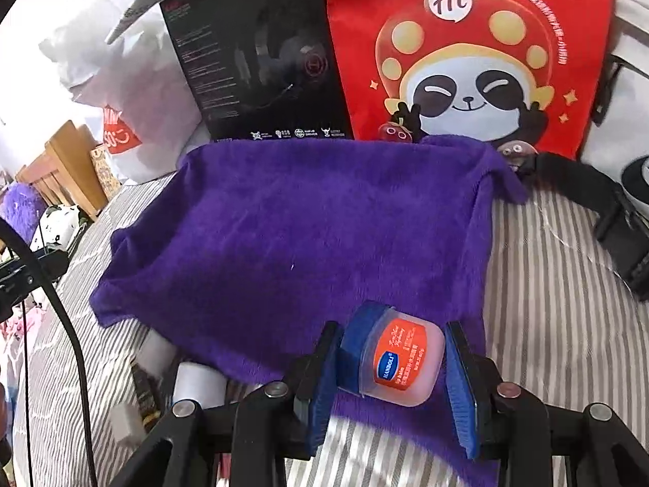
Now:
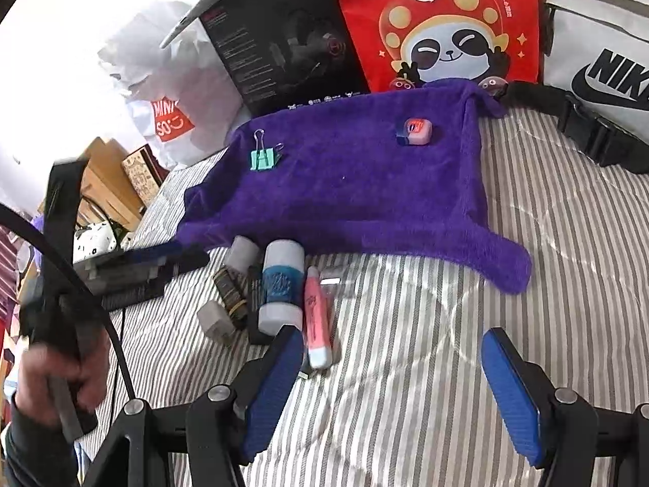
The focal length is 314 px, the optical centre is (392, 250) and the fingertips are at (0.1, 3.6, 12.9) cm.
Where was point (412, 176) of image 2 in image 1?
[387, 284]
